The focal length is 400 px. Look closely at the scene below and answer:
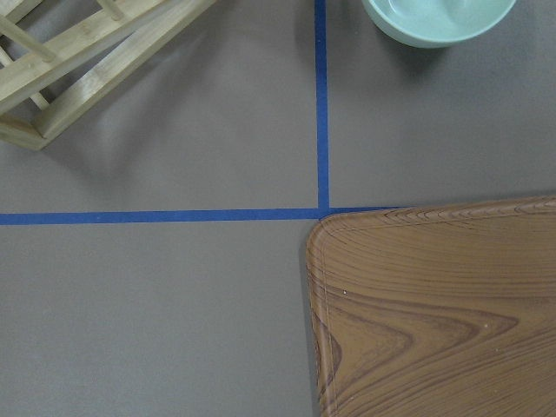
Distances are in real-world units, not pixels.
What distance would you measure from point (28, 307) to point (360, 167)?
33.4 cm

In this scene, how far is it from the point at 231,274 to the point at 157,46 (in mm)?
217

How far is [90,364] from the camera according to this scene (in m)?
0.371

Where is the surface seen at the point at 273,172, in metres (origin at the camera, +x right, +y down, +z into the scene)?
(-0.005, -0.036, 0.375)

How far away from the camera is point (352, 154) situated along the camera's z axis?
0.376 m

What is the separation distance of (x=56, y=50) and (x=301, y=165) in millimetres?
213

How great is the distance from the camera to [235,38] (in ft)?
1.233

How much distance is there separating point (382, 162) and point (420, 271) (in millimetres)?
106

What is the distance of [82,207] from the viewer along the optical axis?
0.373 m

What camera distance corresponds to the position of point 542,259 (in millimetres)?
367

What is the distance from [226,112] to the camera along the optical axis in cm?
37.5

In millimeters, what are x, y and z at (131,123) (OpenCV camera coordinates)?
(-136, -81, 374)

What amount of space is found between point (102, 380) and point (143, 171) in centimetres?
19.6

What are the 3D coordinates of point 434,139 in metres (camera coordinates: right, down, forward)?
(0.146, -0.067, 0.377)

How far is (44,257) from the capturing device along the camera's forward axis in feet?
1.220

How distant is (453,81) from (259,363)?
318mm

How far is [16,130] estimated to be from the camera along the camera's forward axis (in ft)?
1.044

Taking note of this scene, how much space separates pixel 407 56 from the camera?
377 mm
